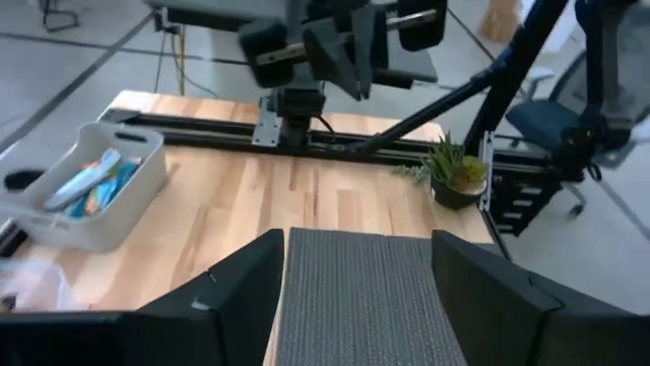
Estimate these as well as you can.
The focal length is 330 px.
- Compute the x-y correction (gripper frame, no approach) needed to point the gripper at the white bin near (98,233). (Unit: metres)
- Go 0.314 metres to the left and 0.149 metres down.
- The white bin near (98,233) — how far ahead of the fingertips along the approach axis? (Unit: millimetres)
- 284 millimetres or so.
